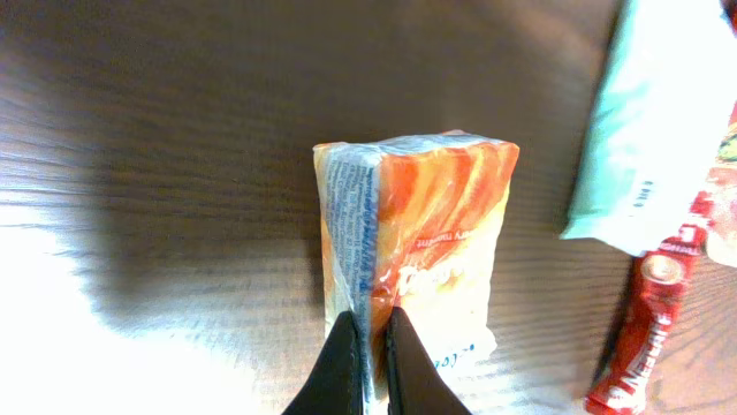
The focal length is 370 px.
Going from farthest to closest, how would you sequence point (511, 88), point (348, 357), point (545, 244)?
point (545, 244), point (511, 88), point (348, 357)

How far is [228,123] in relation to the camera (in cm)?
10.5

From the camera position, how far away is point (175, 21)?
95 mm

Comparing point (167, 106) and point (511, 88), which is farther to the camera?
point (511, 88)

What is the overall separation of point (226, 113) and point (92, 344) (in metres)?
0.07

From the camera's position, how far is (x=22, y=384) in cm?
9.2

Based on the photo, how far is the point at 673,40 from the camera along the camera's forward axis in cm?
16.8

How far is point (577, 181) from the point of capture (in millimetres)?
188

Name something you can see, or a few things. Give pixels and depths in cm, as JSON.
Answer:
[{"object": "bench", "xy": [161, 137], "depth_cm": 9.8}, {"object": "pale pack", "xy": [662, 115], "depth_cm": 17.1}, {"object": "red pack", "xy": [656, 301], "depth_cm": 21.7}, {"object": "orange pack", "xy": [443, 231], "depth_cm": 10.1}]

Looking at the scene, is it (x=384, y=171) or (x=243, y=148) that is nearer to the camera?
(x=384, y=171)

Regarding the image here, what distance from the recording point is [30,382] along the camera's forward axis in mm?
93

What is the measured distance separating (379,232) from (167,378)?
0.08m

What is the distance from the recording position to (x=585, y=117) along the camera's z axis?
18.5 centimetres

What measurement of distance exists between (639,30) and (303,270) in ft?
0.59

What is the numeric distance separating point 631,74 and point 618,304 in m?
0.14

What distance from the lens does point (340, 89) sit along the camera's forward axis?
0.393 feet

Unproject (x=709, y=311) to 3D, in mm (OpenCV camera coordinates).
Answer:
(294, 90, 315)

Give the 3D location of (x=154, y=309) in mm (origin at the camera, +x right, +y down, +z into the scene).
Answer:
(-59, 29, 104)
